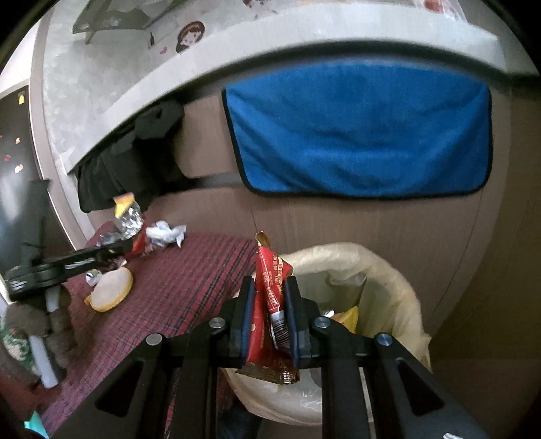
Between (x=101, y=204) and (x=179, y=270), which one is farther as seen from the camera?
(x=101, y=204)

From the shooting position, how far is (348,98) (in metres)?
0.18

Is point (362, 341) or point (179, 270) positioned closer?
point (362, 341)

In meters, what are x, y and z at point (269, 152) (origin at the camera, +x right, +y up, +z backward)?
(0.001, 0.097, -0.253)

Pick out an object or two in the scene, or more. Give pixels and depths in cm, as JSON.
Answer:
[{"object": "bag-lined trash bin", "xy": [399, 280], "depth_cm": 21.4}, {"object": "black garment", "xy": [128, 165], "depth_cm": 33.9}, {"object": "red snack wrapper", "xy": [271, 290], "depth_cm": 10.3}, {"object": "blue towel", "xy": [358, 135], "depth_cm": 20.3}]

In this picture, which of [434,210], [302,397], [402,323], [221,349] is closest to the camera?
[221,349]

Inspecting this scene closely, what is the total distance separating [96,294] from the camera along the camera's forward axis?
0.28m

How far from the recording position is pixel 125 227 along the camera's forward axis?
8.88 inches

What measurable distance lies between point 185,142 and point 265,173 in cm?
15.6

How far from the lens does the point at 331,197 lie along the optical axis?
0.26 m

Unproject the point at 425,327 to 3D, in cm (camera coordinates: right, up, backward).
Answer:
(36.0, -22.8, -33.7)

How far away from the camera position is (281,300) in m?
0.10

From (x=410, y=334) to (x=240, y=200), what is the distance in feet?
0.99

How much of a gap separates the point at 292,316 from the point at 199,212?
35.0cm

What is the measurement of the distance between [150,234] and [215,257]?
0.15m

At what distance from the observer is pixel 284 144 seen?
24.0 centimetres

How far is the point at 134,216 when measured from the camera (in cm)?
23.5

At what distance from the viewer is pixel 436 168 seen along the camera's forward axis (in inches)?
7.10
